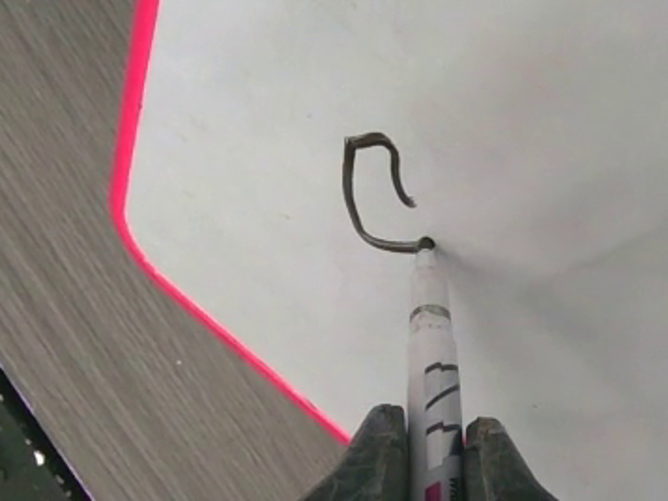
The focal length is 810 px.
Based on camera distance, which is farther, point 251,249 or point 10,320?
point 10,320

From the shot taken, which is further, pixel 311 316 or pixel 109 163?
pixel 109 163

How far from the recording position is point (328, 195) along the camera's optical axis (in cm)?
20.4

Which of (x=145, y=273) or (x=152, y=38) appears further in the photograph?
(x=145, y=273)

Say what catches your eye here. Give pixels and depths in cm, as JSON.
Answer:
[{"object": "marker", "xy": [431, 346], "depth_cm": 15.4}, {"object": "small curl", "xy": [350, 186], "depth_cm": 19.6}]

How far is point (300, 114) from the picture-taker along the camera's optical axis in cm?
19.0

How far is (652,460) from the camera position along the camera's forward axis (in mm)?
194

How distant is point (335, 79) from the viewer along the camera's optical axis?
176 millimetres

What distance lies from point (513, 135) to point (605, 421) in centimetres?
8.4

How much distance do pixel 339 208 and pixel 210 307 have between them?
9.0cm

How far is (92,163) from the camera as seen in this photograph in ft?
0.996

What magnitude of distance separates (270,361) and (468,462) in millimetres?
165

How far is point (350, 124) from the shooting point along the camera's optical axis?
18.2 cm

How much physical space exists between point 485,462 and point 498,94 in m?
0.073

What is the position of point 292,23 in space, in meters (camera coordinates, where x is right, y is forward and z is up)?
(-0.008, 0.174, 0.046)

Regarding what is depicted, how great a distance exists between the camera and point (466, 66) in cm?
15.4

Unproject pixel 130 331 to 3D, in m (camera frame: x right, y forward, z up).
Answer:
(-0.072, 0.305, -0.030)

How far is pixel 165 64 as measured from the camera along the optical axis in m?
0.207
